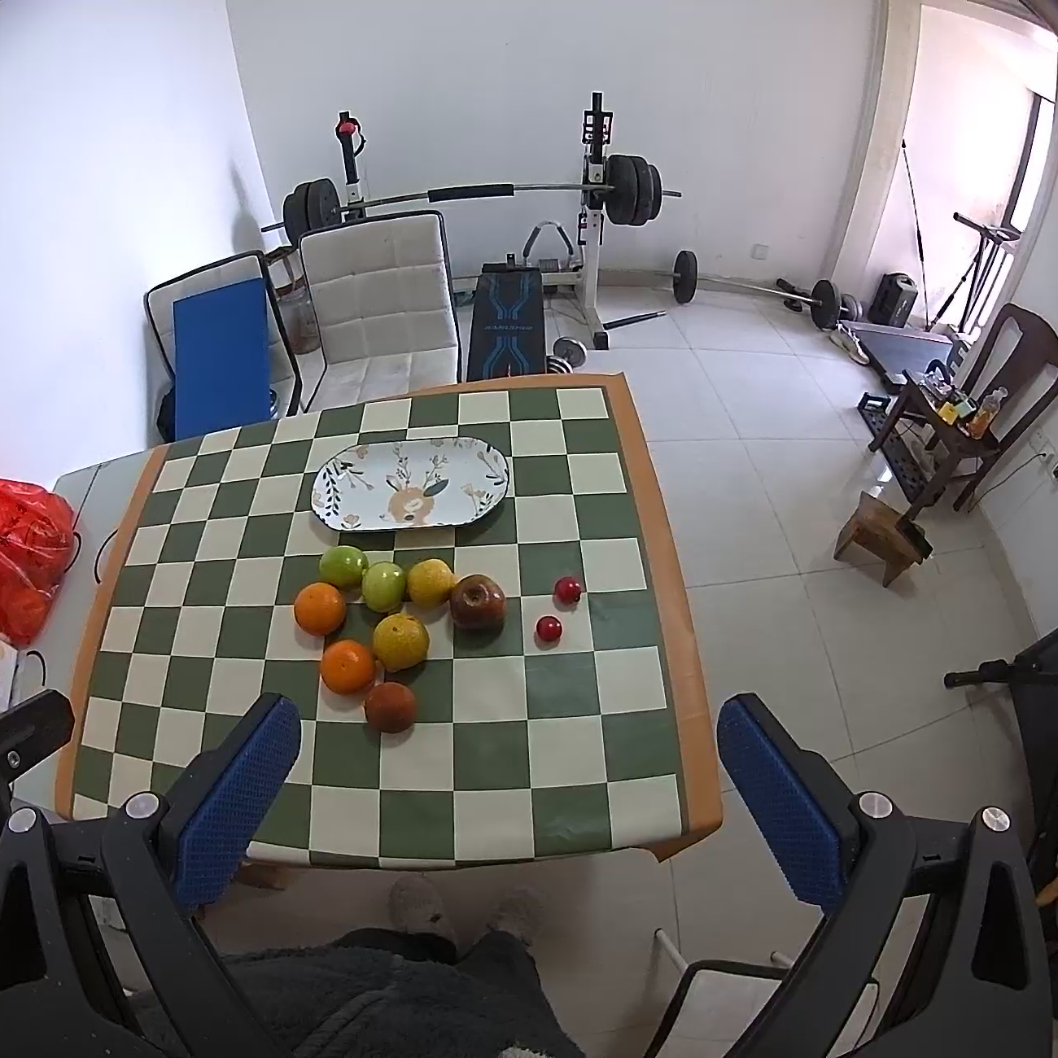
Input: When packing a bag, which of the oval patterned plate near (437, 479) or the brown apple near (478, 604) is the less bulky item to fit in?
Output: The brown apple.
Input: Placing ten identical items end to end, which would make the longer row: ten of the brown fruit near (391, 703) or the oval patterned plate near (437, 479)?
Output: The oval patterned plate.
